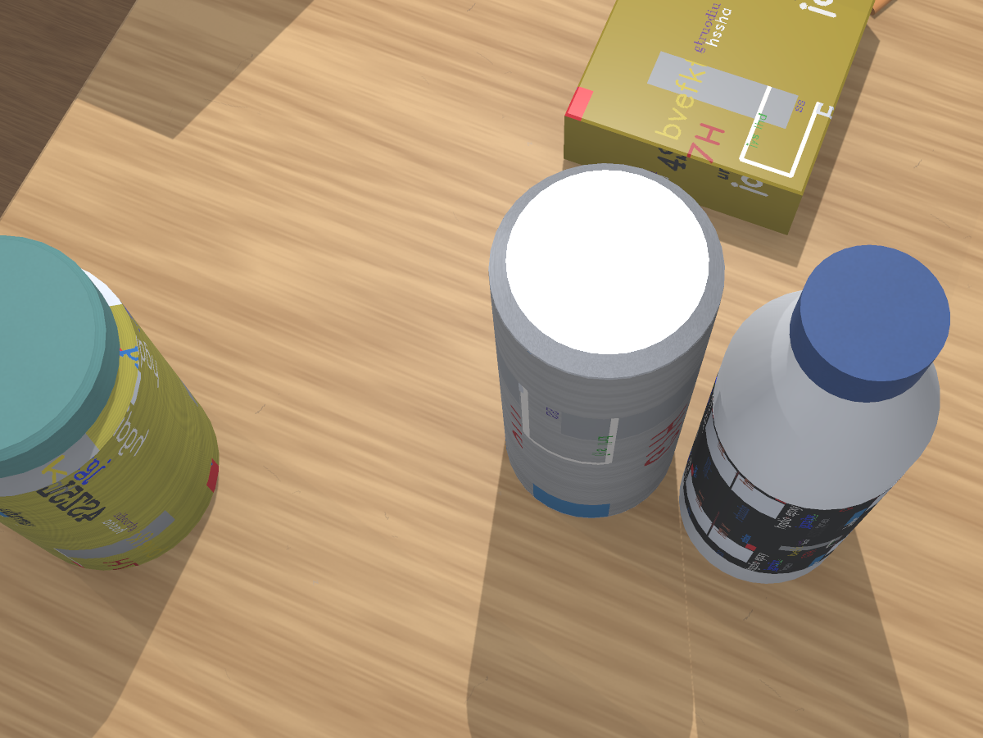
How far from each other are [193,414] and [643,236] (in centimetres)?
16.0

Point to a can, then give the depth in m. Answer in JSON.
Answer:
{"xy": [600, 331], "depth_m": 0.287}

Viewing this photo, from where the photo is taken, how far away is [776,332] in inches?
11.53

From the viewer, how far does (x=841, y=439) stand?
28.8cm

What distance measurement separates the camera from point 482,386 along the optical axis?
1.398 ft

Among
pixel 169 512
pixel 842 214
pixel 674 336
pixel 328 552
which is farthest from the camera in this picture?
pixel 842 214

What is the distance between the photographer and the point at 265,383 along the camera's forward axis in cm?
43.0

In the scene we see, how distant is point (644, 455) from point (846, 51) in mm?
166

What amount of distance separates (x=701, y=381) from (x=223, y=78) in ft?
0.66

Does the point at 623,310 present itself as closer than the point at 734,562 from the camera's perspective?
Yes

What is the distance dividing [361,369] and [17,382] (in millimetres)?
138

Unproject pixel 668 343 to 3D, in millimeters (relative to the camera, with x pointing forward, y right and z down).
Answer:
(287, 38, -6)

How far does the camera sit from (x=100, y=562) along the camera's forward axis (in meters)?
0.39

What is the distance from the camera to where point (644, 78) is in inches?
16.91

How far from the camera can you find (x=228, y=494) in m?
0.42

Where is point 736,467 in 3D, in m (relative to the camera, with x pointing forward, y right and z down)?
(0.320, 0.060, 0.024)

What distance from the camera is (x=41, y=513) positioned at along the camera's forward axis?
33.9cm

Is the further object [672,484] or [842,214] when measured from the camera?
[842,214]
